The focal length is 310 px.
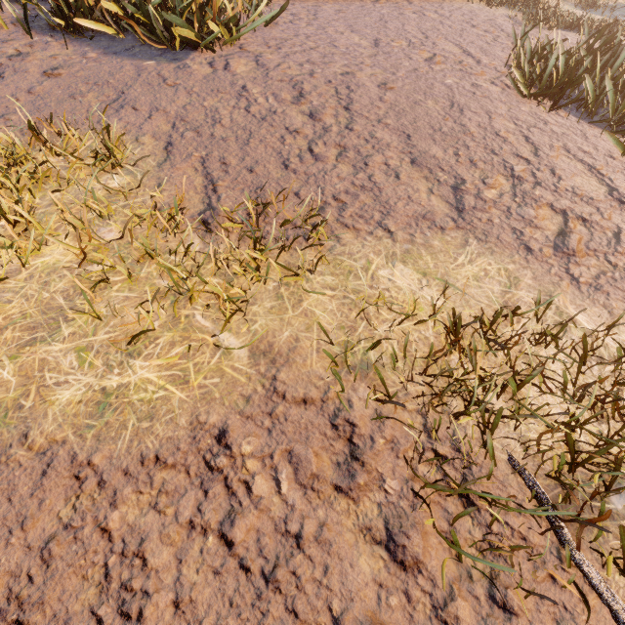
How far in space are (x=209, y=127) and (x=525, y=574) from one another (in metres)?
5.44

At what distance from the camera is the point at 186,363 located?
2.38m

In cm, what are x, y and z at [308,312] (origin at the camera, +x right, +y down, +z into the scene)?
(-4, 0, 283)

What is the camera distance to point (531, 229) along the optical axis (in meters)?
3.61

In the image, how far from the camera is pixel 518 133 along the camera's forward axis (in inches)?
182

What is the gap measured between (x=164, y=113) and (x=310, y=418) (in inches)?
182

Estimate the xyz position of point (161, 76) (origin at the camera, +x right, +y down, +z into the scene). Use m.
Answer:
(-2.29, -3.58, 4.75)

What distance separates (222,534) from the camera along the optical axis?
1.72m

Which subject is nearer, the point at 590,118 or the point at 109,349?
the point at 109,349

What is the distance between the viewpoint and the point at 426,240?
349 centimetres

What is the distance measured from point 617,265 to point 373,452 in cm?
342

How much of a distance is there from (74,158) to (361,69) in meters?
4.75

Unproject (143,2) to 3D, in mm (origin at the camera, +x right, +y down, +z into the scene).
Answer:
(-2630, -4814, 4852)

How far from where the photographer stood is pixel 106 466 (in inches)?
73.4

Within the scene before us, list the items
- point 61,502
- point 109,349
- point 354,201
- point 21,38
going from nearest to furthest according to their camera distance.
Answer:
point 61,502
point 109,349
point 354,201
point 21,38

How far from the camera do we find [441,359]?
104 inches

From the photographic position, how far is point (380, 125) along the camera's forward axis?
14.9ft

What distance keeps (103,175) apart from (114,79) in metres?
2.08

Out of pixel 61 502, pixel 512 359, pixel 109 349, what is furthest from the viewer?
pixel 512 359

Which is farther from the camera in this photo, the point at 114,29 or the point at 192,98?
the point at 114,29

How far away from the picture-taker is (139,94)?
14.8ft

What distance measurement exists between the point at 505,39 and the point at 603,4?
710 centimetres
